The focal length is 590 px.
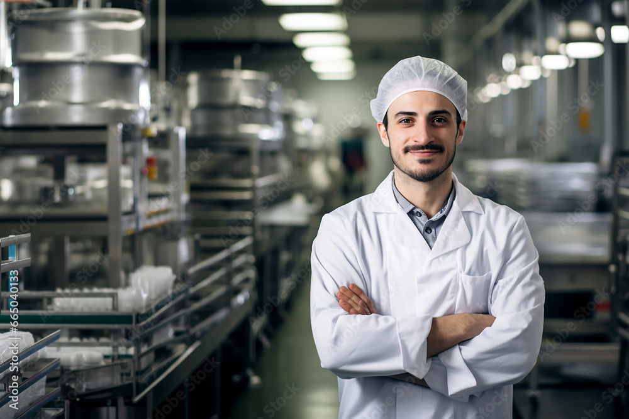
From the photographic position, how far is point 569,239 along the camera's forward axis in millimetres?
3789

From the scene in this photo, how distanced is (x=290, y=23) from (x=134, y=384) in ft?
14.6

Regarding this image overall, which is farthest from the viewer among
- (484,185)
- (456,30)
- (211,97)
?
(456,30)

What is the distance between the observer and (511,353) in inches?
51.3

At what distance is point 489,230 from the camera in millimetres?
1418

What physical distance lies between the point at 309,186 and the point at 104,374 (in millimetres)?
7078

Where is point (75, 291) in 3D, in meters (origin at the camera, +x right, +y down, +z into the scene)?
(-0.74, 0.26, 1.82)

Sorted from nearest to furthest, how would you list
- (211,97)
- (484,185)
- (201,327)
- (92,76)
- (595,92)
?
1. (92,76)
2. (201,327)
3. (211,97)
4. (595,92)
5. (484,185)

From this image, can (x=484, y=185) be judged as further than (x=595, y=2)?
Yes

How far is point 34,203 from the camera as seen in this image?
2.25 meters

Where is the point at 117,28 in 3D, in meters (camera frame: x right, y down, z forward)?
(-0.70, -0.64, 2.08)

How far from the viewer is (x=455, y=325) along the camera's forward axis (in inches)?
52.3

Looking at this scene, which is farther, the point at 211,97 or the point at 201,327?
the point at 211,97

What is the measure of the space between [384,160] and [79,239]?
11459mm

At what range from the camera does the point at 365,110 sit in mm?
14180

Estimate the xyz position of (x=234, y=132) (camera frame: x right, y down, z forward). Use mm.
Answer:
(-580, -560, 4281)

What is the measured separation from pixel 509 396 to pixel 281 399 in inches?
82.6

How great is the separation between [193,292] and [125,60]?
2.96 feet

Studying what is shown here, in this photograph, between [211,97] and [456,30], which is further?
[456,30]

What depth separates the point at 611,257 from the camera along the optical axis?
2.96m

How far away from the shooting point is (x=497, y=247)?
1.39 meters

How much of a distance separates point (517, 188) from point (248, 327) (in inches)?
111

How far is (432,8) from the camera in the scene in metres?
7.16
